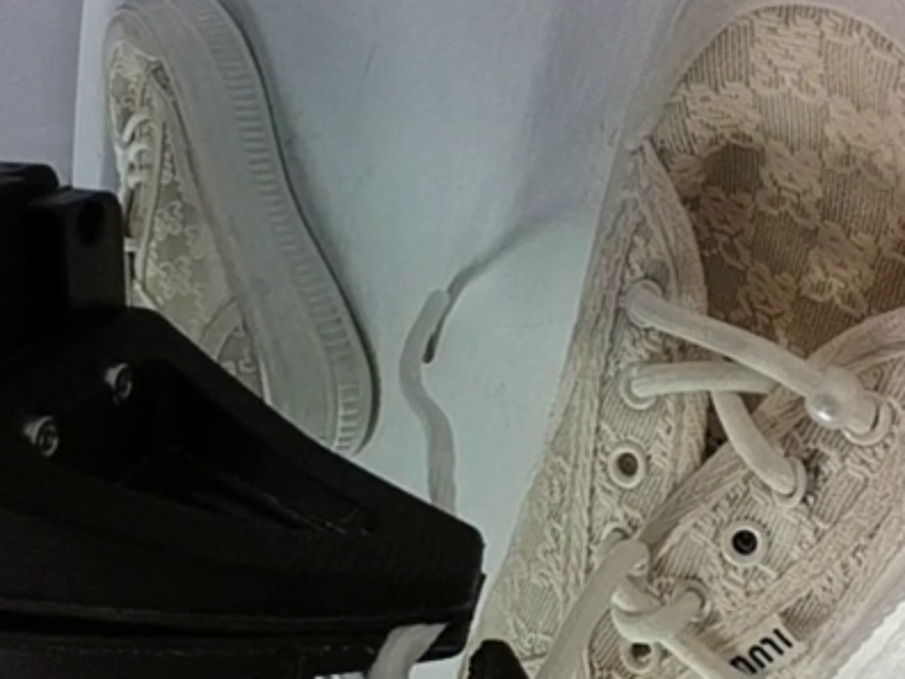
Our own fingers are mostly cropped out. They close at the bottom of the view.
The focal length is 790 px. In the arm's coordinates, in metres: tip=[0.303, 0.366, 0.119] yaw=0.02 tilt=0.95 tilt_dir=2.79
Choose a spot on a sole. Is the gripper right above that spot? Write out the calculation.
Sole: pixel (316, 373)
Where the gripper would land: (450, 649)
Gap right in the image ≈ -0.181 m
Gap up in the image ≈ -0.019 m (measured parallel to the ground, though from here the point appears above the landing spot)
Image right, in the arm's axes = (cos(yaw), sin(yaw)) = (cos(0.02), sin(0.02)) = (1.000, 0.020)
Image up, in the arm's axes = (-sin(yaw), cos(yaw)) = (-0.020, 1.000)
Move = gap right × image right + gap up × image up = -0.181 × (1.000, 0.020) + (-0.019) × (-0.020, 1.000) = (-0.181, -0.023) m
Goal = tip + move = (0.303, 0.366) + (-0.181, -0.023) = (0.122, 0.343) m
Distance to move = √((-0.181)² + (-0.023)²) = 0.182 m
Lined up (within 0.02 m)? 0.182 ≥ 0.02, so no
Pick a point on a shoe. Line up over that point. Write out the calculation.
Shoe: pixel (225, 261)
Where the gripper would land: (450, 649)
Gap right in the image ≈ -0.212 m
Gap up in the image ≈ 0.022 m
Image right, in the arm's axes = (cos(yaw), sin(yaw)) = (cos(0.02), sin(0.02)) = (1.000, 0.020)
Image up, in the arm's axes = (-sin(yaw), cos(yaw)) = (-0.020, 1.000)
Move = gap right × image right + gap up × image up = -0.212 × (1.000, 0.020) + 0.022 × (-0.020, 1.000) = (-0.212, 0.018) m
Goal = tip + move = (0.303, 0.366) + (-0.212, 0.018) = (0.091, 0.384) m
Distance to move = √((-0.212)² + 0.018²) = 0.213 m
Lined up before moving (within 0.02 m)? 0.213 ≥ 0.02, so no
